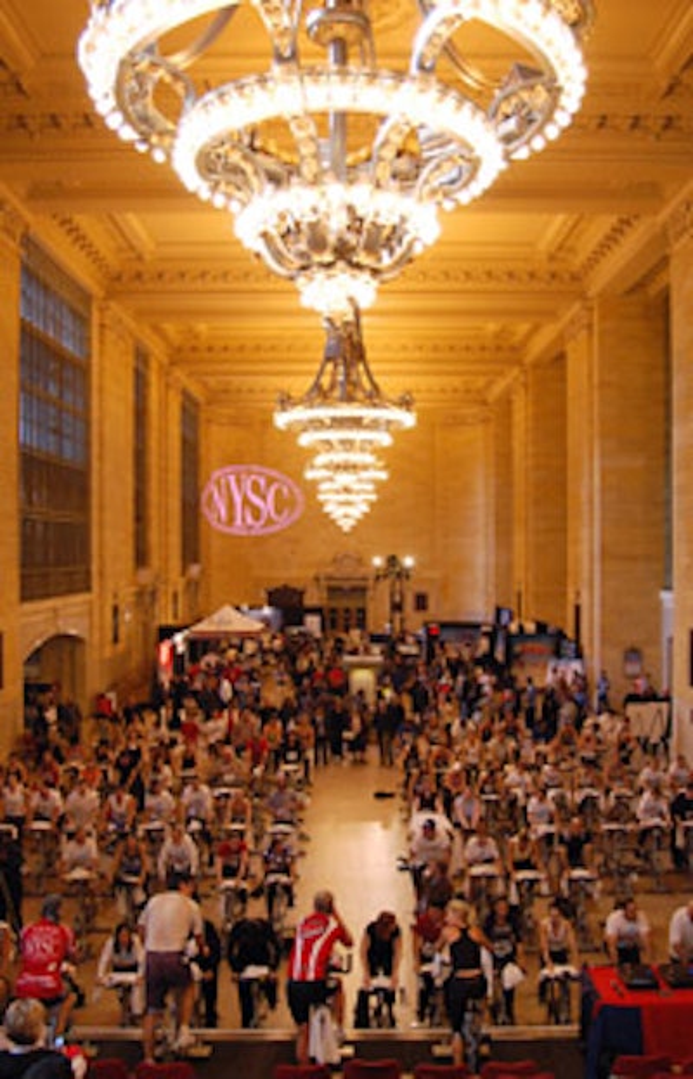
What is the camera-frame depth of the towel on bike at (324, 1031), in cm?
679.7
